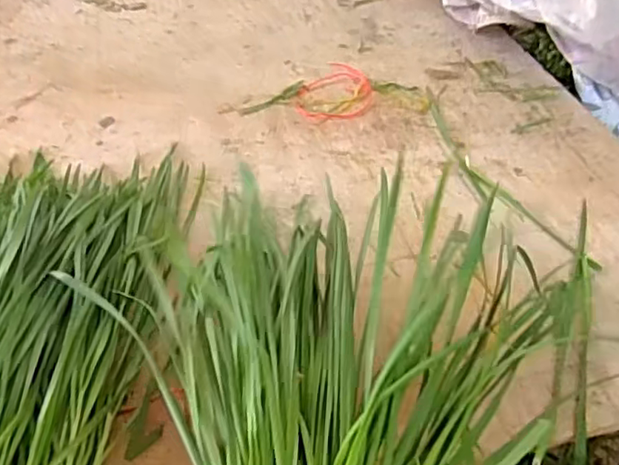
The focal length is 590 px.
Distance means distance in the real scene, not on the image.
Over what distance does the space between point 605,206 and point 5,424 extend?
58.8cm

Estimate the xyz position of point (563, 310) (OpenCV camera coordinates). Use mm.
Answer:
(227, 70, 528)

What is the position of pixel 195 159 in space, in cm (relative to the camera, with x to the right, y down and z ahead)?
(-13.4, -8.6, 69.8)

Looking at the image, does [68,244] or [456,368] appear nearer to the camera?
[456,368]

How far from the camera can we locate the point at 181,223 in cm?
61.4

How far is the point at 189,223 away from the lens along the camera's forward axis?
616 millimetres

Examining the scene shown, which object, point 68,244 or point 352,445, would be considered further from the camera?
point 68,244

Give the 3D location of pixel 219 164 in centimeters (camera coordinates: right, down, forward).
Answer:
(-10.5, -8.0, 68.9)

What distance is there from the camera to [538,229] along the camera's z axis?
59.8cm

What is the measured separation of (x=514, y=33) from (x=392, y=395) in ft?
2.303

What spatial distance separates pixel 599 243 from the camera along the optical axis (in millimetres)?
588

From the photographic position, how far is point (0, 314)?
470 millimetres

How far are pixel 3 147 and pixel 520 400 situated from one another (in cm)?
63.3

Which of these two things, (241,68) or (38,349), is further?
(241,68)

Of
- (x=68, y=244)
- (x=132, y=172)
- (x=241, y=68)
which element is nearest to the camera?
(x=68, y=244)

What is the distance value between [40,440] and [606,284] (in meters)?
0.495

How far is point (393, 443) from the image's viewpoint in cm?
35.1

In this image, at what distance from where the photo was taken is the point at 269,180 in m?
0.670

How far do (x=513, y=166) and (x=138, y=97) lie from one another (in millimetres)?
488

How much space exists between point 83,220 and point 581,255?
49.4 centimetres

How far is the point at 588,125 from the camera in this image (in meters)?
0.717

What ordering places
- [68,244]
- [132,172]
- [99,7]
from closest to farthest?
[68,244]
[132,172]
[99,7]

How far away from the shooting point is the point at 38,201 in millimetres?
614
